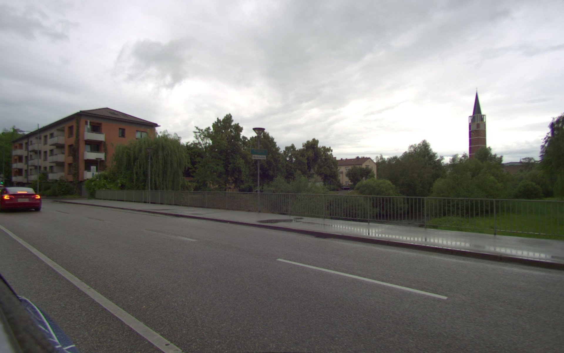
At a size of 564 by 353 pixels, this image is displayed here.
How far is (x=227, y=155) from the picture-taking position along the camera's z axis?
48306mm

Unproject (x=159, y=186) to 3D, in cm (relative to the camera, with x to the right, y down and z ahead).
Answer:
(-1406, 129, 3474)

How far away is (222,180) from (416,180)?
4547 centimetres

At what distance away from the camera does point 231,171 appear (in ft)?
155

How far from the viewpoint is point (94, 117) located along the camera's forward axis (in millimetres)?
43386

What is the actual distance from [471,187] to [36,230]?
53298mm

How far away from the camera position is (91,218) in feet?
46.1

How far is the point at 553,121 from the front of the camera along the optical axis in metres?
39.0

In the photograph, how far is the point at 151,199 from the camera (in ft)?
75.2

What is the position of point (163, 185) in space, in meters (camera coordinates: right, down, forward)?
(-13.58, 1.18, 34.83)

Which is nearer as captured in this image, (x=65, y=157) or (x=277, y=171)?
(x=65, y=157)

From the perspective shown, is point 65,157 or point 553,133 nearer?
point 553,133

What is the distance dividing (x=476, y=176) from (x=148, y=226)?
65.4 meters

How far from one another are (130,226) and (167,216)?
12.6 feet

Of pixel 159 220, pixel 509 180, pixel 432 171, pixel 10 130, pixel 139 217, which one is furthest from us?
pixel 10 130

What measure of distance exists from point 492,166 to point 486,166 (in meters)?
1.34

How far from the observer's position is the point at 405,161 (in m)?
68.1

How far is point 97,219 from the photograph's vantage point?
13619 millimetres

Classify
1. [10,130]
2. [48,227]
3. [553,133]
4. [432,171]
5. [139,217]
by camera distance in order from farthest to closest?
[10,130] > [432,171] > [553,133] > [139,217] > [48,227]

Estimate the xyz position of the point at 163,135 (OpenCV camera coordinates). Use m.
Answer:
(-14.12, -4.84, 36.24)

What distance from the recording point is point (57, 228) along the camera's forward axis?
10224 mm

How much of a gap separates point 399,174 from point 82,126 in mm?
61891

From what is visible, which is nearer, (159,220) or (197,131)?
(159,220)
